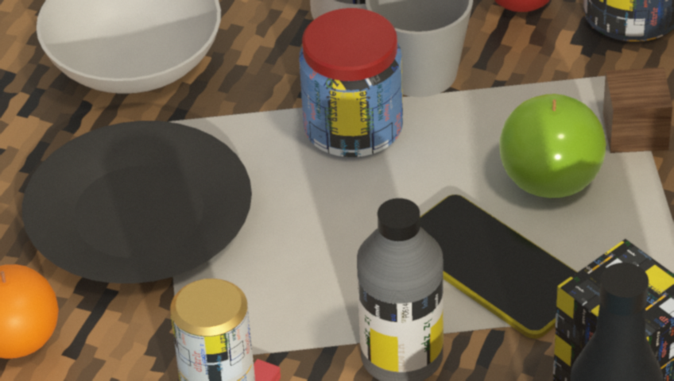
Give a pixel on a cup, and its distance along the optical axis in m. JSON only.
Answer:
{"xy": [427, 48], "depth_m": 1.813}

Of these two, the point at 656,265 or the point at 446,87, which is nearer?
the point at 656,265

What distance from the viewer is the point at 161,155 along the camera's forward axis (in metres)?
1.814

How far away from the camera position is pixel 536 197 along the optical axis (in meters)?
1.776

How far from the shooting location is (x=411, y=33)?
1798 millimetres

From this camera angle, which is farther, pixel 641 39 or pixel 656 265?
pixel 641 39

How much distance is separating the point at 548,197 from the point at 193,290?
0.348 metres

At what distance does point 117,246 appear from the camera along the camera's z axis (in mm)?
1748

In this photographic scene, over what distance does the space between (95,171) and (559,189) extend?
1.229 ft

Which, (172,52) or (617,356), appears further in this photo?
(172,52)

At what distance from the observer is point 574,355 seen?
62.15 inches

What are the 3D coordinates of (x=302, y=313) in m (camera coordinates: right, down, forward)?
(-0.026, 0.094, 1.696)

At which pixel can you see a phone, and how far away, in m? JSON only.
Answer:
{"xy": [497, 265], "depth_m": 1.714}

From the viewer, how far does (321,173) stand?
1.804 metres

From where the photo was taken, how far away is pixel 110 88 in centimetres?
183.9

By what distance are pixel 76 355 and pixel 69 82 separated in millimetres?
308

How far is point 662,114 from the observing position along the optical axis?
1.781 meters

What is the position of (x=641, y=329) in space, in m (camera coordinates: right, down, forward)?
(0.193, 0.088, 1.415)
